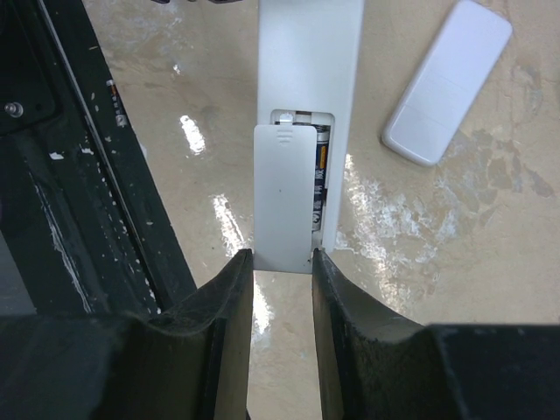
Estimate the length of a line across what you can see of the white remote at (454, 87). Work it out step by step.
Physical span ≈ 5.2 cm
Edge pixels: (419, 67), (473, 98)
Span in the image = √((473 − 419)² + (98 − 67)²) = 62 px
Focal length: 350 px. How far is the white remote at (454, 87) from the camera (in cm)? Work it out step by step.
Distance = focal length × physical span / span in the image = 350 × 5.2 / 62 = 29.4 cm
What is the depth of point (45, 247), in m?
0.316
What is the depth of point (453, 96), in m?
0.284
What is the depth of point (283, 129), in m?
0.128
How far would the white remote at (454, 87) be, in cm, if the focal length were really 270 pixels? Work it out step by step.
Distance = focal length × physical span / span in the image = 270 × 5.2 / 62 = 22.6 cm
